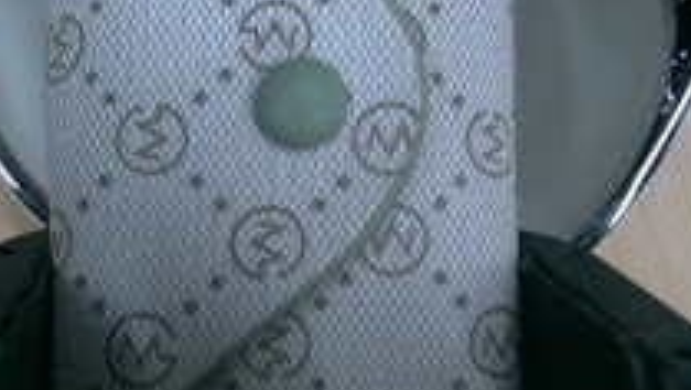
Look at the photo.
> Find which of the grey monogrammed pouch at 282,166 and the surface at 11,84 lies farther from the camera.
the surface at 11,84
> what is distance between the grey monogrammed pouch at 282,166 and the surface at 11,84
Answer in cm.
8cm
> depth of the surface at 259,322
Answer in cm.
7cm
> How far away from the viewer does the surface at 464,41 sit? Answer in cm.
8cm
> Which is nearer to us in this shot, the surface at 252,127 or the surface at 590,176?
the surface at 252,127
